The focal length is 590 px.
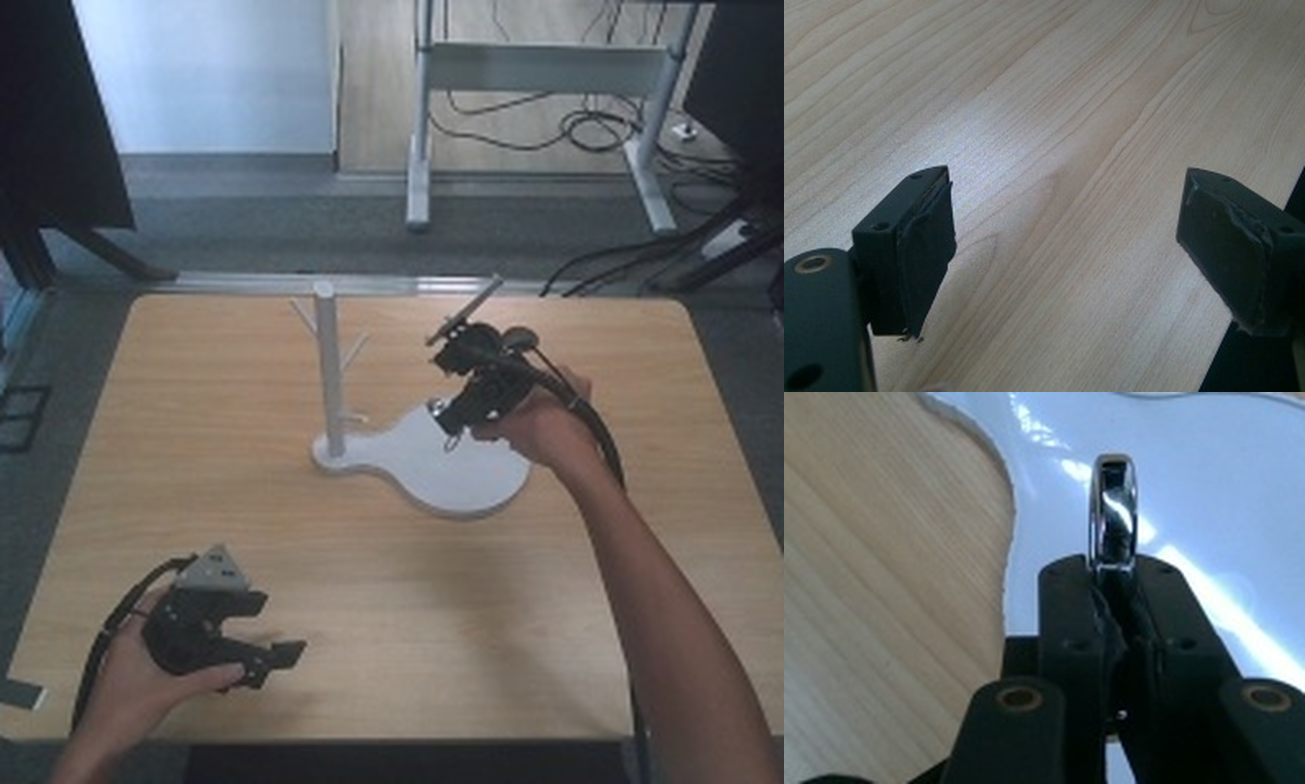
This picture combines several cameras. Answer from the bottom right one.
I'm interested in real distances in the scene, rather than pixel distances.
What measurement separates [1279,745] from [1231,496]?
178 mm

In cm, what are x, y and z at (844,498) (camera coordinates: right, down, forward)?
(-8.4, -3.7, 24.6)

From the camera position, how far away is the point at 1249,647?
21.8 centimetres

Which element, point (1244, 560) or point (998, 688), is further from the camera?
point (1244, 560)

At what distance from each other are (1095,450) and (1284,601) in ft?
0.30

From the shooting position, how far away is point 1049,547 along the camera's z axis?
0.744 feet

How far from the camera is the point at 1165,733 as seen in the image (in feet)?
0.26

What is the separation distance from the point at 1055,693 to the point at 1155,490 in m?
0.17

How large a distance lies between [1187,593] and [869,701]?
0.17 meters

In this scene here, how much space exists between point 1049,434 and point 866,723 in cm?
13.6

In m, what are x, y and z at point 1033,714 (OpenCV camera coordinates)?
(-0.001, 0.015, 0.070)

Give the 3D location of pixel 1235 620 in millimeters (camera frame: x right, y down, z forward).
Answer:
(72, 12, 220)

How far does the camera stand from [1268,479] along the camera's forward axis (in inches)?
8.89

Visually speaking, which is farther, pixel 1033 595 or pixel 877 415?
pixel 877 415

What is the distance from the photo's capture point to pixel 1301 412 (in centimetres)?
22.8

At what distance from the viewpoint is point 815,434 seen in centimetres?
25.1

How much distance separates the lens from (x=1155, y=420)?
9.10 inches

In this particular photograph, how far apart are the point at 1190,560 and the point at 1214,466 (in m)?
0.04

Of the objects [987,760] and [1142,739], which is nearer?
[987,760]

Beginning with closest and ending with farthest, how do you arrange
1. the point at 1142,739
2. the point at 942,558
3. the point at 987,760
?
the point at 987,760 < the point at 1142,739 < the point at 942,558

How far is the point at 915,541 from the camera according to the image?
0.24 meters

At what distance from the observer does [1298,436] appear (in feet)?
0.74

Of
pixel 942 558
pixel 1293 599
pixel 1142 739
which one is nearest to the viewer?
pixel 1142 739
